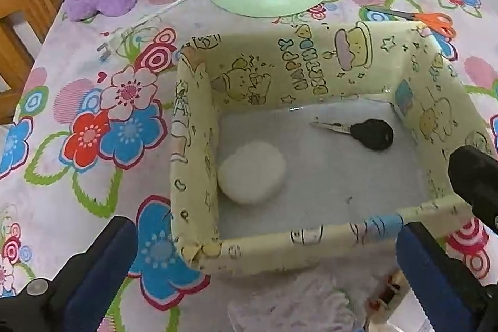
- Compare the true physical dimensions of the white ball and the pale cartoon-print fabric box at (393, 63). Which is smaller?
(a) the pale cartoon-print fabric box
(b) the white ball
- (b)
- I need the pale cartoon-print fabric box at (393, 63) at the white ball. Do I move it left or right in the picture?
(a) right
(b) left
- (b)
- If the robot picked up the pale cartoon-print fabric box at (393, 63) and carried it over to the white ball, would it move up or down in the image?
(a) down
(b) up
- (a)
